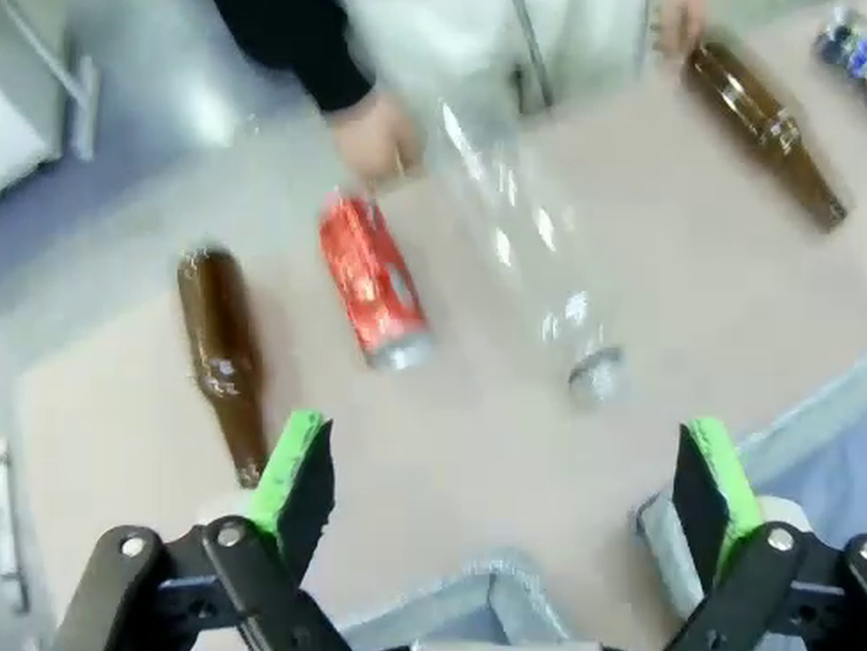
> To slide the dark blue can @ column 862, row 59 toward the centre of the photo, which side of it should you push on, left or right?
right
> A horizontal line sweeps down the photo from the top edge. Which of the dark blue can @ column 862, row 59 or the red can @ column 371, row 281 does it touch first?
the dark blue can
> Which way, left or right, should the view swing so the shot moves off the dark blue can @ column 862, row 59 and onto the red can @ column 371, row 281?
left
